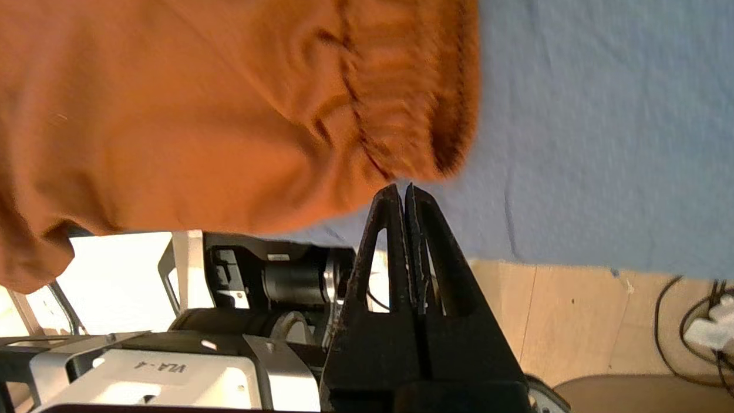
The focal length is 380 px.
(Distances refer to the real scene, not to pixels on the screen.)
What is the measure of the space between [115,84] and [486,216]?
22.5cm

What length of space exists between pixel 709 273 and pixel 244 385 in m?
0.41

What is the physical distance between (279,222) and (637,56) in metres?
0.21

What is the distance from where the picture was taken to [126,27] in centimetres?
19.0

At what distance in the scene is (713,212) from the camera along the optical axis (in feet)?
0.62

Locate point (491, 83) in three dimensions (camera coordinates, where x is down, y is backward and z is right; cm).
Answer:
(-5.7, -17.6, 5.8)

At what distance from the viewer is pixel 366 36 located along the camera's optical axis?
16.9 cm

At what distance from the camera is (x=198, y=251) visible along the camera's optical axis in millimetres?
731

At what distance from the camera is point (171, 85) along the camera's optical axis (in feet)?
0.69

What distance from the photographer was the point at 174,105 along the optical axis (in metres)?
0.22

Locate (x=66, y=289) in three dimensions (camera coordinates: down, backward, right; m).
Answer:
(0.286, -1.286, -1.031)

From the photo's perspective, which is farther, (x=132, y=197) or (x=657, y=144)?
(x=132, y=197)

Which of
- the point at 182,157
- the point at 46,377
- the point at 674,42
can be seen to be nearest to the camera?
the point at 674,42

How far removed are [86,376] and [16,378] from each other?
16.1 cm

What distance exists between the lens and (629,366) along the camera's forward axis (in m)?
0.90

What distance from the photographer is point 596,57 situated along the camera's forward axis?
16.3cm

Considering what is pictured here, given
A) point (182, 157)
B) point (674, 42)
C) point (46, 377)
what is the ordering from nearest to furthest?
point (674, 42)
point (182, 157)
point (46, 377)

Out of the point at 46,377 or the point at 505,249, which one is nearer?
the point at 505,249

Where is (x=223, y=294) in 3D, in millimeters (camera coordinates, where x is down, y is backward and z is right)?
(184, -793, -302)

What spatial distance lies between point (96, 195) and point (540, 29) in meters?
0.30

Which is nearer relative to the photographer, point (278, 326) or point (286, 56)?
point (286, 56)

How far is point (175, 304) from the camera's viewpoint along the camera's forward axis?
0.81 m

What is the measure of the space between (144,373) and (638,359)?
40.73 inches
